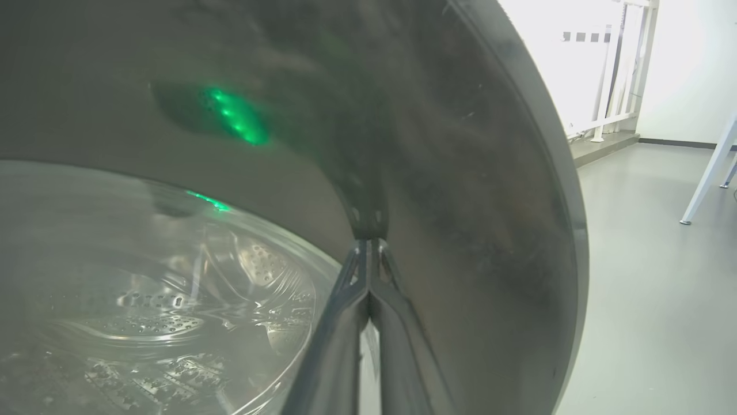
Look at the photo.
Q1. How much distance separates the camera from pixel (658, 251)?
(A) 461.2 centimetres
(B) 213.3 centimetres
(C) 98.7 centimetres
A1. C

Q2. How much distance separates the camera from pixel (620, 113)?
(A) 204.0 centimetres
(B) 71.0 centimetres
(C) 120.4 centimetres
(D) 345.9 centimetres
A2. A

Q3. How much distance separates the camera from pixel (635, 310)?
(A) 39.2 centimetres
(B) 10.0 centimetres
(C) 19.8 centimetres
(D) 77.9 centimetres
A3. D

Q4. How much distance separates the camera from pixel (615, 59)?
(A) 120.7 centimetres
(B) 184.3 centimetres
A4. B

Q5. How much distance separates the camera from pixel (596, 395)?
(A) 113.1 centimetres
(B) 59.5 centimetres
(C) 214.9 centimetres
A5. B

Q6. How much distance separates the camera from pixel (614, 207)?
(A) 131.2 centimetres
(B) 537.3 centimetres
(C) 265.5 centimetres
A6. A

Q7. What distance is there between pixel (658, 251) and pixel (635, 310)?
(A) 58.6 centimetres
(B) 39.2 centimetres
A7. B

